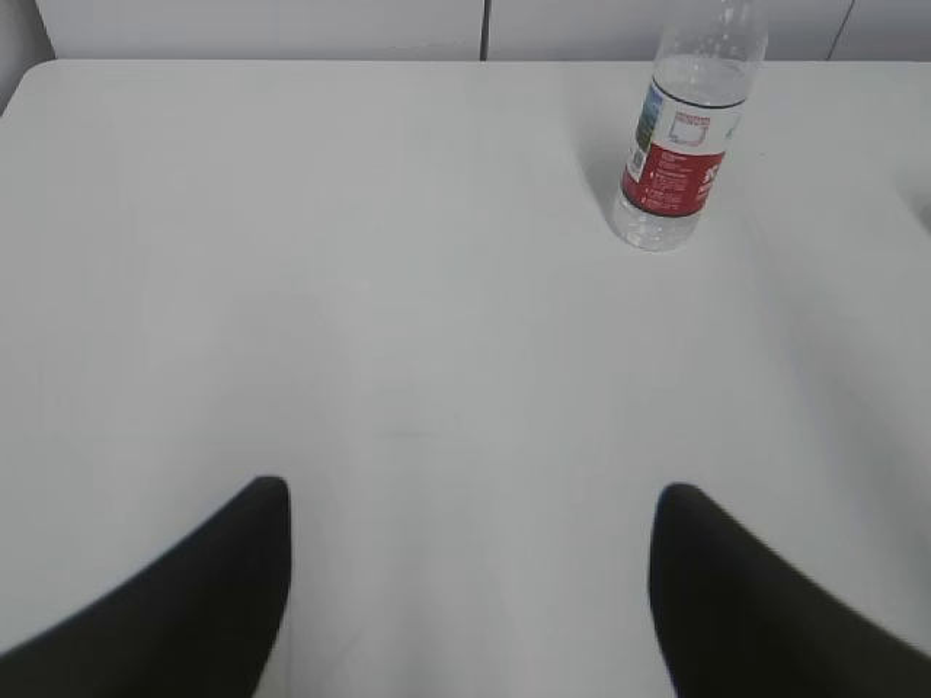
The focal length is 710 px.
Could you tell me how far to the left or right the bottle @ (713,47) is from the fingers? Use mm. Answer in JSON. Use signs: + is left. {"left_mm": -137}
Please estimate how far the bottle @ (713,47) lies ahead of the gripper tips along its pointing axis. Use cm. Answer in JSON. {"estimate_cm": 34.1}
